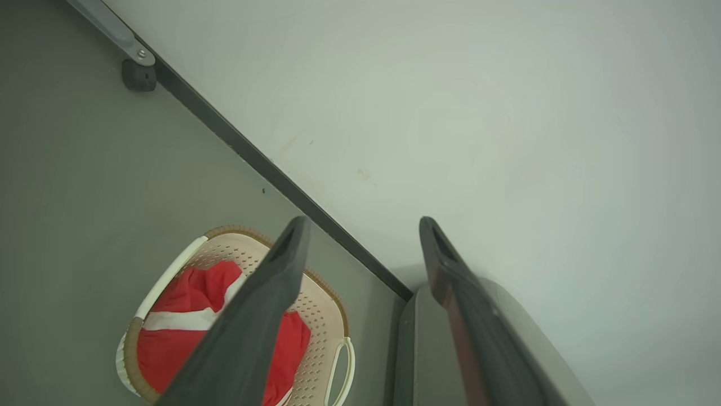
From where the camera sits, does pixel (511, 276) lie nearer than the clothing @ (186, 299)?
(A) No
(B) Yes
(A)
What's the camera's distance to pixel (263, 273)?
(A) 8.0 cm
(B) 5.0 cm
(A)
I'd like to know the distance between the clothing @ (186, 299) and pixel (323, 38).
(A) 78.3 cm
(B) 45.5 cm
(B)
